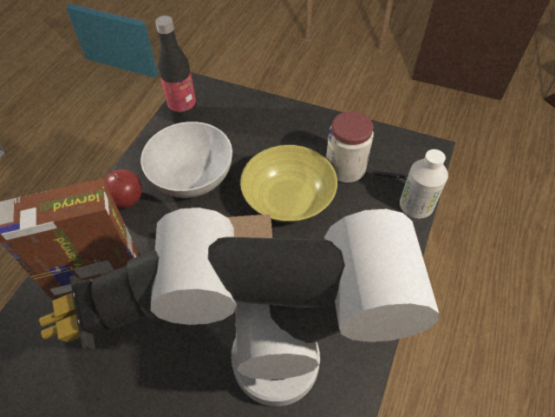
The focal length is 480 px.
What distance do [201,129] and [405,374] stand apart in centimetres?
106.8

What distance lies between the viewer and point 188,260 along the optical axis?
53.1 centimetres

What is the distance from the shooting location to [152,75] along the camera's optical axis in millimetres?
2382

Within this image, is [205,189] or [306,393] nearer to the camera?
[306,393]

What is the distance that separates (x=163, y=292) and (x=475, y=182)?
69.08 inches

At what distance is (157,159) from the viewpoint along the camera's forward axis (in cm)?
92.9

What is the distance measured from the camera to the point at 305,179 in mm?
925

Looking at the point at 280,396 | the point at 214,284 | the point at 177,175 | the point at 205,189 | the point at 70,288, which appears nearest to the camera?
the point at 214,284

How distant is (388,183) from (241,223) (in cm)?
31.9

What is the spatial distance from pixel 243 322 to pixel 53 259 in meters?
0.318

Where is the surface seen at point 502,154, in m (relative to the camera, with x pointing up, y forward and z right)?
(0.227, 2.086, 0.940)

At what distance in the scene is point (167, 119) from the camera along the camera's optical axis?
1034mm

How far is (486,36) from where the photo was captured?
2.063 meters

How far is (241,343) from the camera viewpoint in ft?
1.877

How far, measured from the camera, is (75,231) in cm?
66.0

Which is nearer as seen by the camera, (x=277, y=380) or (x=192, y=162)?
(x=277, y=380)

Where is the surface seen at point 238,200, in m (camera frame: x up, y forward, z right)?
(0.016, 0.907, -0.075)
